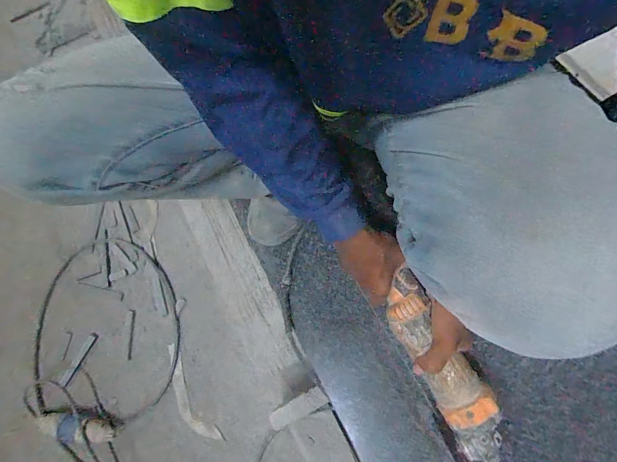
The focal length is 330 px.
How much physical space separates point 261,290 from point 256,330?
7.4cm

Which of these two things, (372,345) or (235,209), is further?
(235,209)

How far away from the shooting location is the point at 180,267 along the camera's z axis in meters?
0.80

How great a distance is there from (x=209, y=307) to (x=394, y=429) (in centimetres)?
45.4

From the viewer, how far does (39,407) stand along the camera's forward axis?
0.70 metres

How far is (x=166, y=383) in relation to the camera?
70.3 cm

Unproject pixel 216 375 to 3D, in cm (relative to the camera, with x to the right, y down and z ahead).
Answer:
(-19.8, 31.4, 70.8)

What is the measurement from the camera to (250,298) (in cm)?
62.0

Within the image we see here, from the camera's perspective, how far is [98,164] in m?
0.31

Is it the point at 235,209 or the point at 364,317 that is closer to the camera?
the point at 364,317

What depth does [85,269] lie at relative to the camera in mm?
785

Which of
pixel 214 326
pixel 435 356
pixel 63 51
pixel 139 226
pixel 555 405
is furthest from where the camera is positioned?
pixel 139 226

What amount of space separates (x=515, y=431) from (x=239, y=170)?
566 millimetres

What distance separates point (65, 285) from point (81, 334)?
0.399 feet

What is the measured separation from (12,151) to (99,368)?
0.61 m

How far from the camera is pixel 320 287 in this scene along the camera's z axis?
593 millimetres

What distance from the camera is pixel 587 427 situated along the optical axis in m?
0.48

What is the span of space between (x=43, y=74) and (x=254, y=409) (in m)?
0.65

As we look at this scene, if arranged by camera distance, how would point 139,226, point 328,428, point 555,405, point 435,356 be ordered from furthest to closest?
point 139,226 → point 328,428 → point 555,405 → point 435,356

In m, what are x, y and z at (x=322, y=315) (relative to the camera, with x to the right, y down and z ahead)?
(0.024, 0.151, 0.581)

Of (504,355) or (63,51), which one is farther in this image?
(504,355)

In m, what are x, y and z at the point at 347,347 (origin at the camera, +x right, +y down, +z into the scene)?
(0.068, 0.199, 0.561)

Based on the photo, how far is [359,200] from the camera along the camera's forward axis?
1.200 feet
